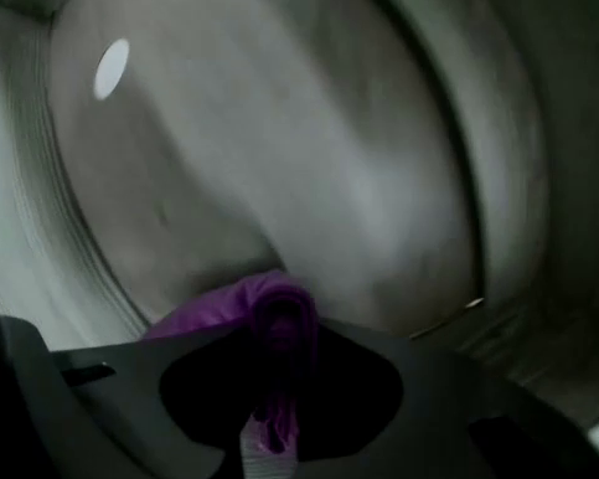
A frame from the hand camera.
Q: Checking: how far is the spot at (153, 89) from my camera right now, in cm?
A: Somewhere near 7 cm.
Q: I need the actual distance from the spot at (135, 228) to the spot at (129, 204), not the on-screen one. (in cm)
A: Around 2 cm.
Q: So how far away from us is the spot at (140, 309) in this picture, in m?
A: About 0.14 m from the camera.
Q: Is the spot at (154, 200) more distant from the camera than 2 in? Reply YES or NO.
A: YES.
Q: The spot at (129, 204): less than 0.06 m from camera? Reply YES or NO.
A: NO.
